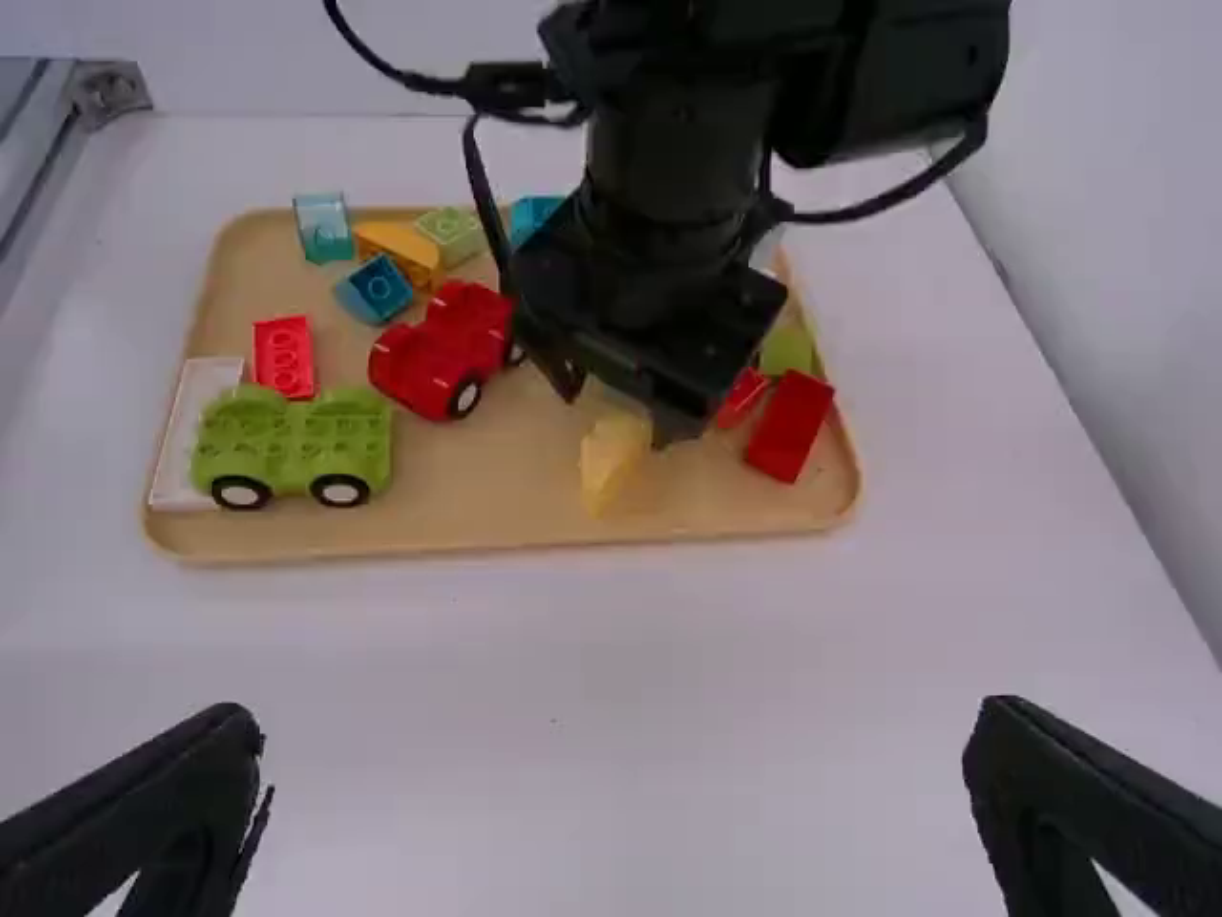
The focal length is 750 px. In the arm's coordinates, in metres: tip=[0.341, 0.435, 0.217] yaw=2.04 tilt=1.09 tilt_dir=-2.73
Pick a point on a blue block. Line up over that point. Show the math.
Blue block: pixel (373, 289)
Spot straight below the gripper: below the picture
Gap right in the picture ≈ -0.128 m
Gap up in the picture ≈ 0.334 m
Picture right, in the arm's axes = (cos(yaw), sin(yaw)) = (cos(2.04), sin(2.04)) = (-0.452, 0.892)
Picture up, in the arm's axes = (-sin(yaw), cos(yaw)) = (-0.892, -0.452)
Move = gap right × picture right + gap up × picture up = -0.128 × (-0.452, 0.892) + 0.334 × (-0.892, -0.452) = (-0.240, -0.265) m
Goal = tip + move = (0.341, 0.435) + (-0.240, -0.265) = (0.101, 0.170) m
Distance to move = √((-0.240)² + (-0.265)²) = 0.358 m
Lined up to begin with (within 0.02 m)? 0.358 ≥ 0.02, so no
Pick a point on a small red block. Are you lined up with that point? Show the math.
Small red block: pixel (283, 358)
Spot straight below the gripper: below the picture
Gap right in the picture ≈ -0.170 m
Gap up in the picture ≈ 0.279 m
Picture right, in the arm's axes = (cos(yaw), sin(yaw)) = (cos(2.04), sin(2.04)) = (-0.452, 0.892)
Picture up, in the arm's axes = (-sin(yaw), cos(yaw)) = (-0.892, -0.452)
Move = gap right × picture right + gap up × picture up = -0.170 × (-0.452, 0.892) + 0.279 × (-0.892, -0.452) = (-0.172, -0.278) m
Goal = tip + move = (0.341, 0.435) + (-0.172, -0.278) = (0.169, 0.157) m
Distance to move = √((-0.172)² + (-0.278)²) = 0.327 m
Lined up (within 0.02 m)? 0.327 ≥ 0.02, so no
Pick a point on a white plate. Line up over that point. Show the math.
White plate: pixel (178, 444)
Spot straight below the gripper: below the picture
Gap right in the picture ≈ -0.210 m
Gap up in the picture ≈ 0.216 m
Picture right, in the arm's axes = (cos(yaw), sin(yaw)) = (cos(2.04), sin(2.04)) = (-0.452, 0.892)
Picture up, in the arm's axes = (-sin(yaw), cos(yaw)) = (-0.892, -0.452)
Move = gap right × picture right + gap up × picture up = -0.210 × (-0.452, 0.892) + 0.216 × (-0.892, -0.452) = (-0.098, -0.285) m
Goal = tip + move = (0.341, 0.435) + (-0.098, -0.285) = (0.243, 0.150) m
Distance to move = √((-0.098)² + (-0.285)²) = 0.301 m
Lined up to begin with (within 0.02 m)? 0.301 ≥ 0.02, so no
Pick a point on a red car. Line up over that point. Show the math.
Red car: pixel (449, 346)
Spot straight below the gripper: below the picture
Gap right in the picture ≈ -0.074 m
Gap up in the picture ≈ 0.279 m
Picture right, in the arm's axes = (cos(yaw), sin(yaw)) = (cos(2.04), sin(2.04)) = (-0.452, 0.892)
Picture up, in the arm's axes = (-sin(yaw), cos(yaw)) = (-0.892, -0.452)
Move = gap right × picture right + gap up × picture up = -0.074 × (-0.452, 0.892) + 0.279 × (-0.892, -0.452) = (-0.215, -0.192) m
Goal = tip + move = (0.341, 0.435) + (-0.215, -0.192) = (0.126, 0.243) m
Distance to move = √((-0.215)² + (-0.192)²) = 0.288 m
Lined up to begin with (within 0.02 m)? 0.288 ≥ 0.02, so no
